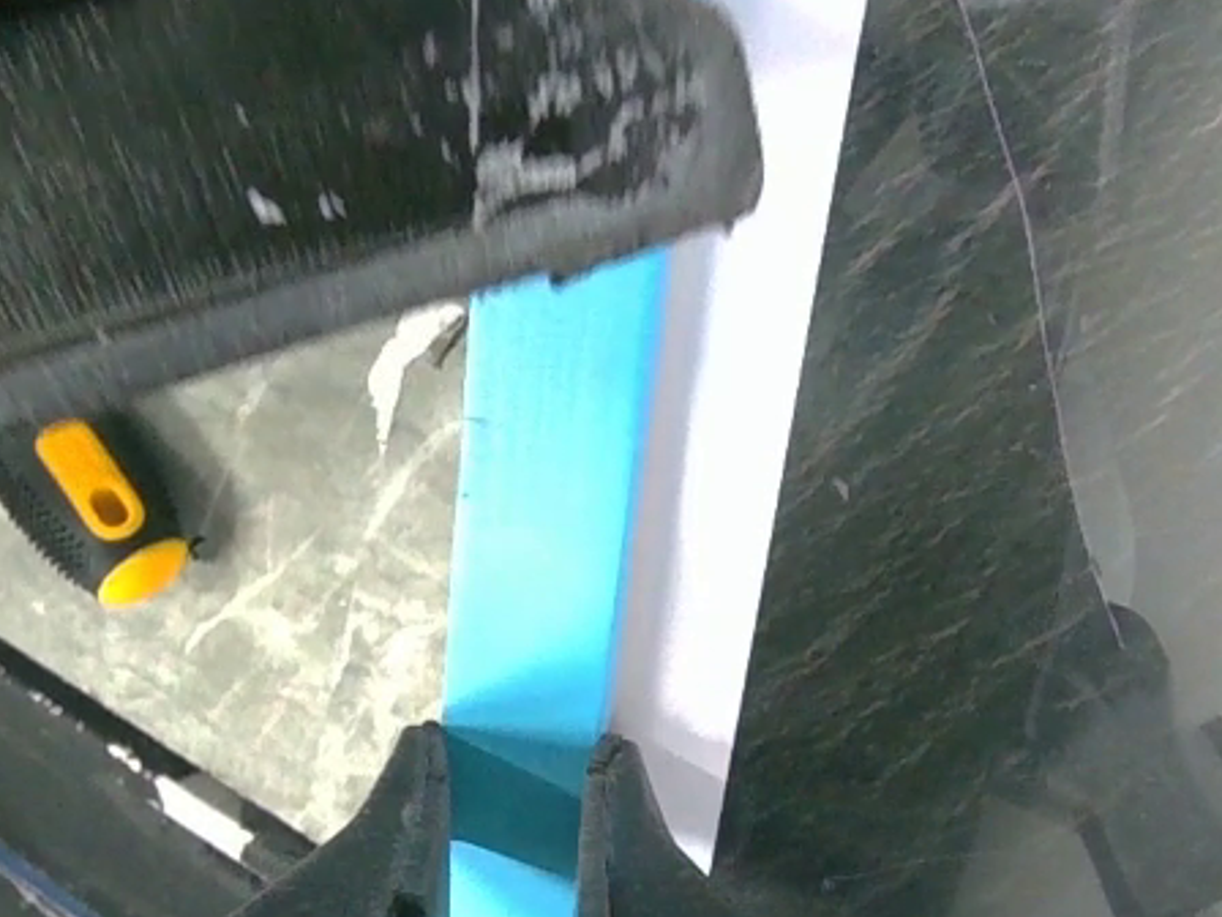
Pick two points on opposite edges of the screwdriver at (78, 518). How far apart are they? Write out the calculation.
Real span ≈ 2.9 cm
Endpoints: (29, 536), (167, 487)
Span in pixels = √((167 − 29)² + (536 − 487)²) = 146 px
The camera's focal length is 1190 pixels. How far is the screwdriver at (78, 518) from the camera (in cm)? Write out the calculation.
Depth = focal length × real span / span in pixels = 1190 × 2.9 / 146 = 23.6 cm
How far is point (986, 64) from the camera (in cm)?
16.2
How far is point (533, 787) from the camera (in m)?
0.143
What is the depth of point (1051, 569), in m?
0.181
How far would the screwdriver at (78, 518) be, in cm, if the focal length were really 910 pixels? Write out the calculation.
Depth = focal length × real span / span in pixels = 910 × 2.9 / 146 = 18.1 cm
